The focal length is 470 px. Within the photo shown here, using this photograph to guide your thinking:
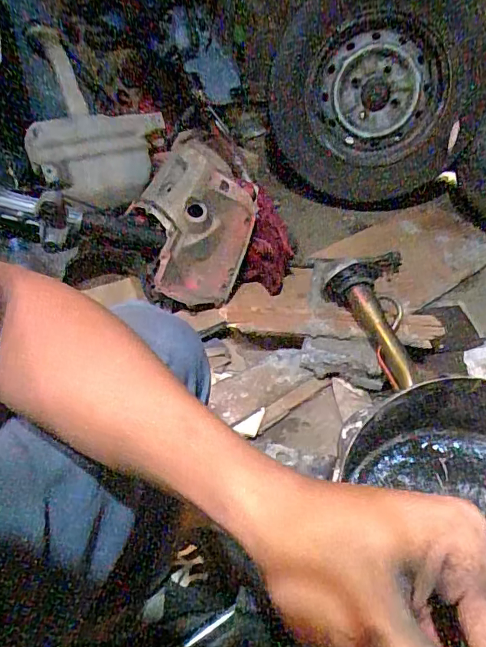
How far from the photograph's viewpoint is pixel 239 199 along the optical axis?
3.069 ft

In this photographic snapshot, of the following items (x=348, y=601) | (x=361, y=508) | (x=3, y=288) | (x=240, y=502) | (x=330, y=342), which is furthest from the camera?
(x=330, y=342)

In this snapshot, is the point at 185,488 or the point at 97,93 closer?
the point at 185,488

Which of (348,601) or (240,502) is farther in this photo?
(240,502)

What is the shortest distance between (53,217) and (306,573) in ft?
2.74

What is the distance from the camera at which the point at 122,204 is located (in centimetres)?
95.4

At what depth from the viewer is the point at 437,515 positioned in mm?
174

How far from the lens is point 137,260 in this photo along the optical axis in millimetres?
975

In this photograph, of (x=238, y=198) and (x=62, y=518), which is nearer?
(x=62, y=518)

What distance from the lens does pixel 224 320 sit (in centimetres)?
87.5

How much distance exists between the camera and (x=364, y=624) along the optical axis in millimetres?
159

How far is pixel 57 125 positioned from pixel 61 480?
2.548ft

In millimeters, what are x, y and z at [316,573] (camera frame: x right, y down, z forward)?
(27, 93, 176)

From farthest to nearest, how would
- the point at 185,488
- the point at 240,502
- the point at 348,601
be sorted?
the point at 185,488 > the point at 240,502 > the point at 348,601

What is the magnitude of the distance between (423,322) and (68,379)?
758mm

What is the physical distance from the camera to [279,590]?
180 millimetres

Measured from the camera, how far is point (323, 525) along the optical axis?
185 millimetres

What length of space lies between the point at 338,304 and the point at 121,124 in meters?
0.57

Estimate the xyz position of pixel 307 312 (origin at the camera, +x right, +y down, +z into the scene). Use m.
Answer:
(0.122, -0.022, 0.883)

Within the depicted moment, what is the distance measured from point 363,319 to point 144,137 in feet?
1.92

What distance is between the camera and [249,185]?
1057 millimetres

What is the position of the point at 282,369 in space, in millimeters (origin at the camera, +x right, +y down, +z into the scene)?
(75, 87, 881)

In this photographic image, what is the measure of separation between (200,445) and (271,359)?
2.199 ft
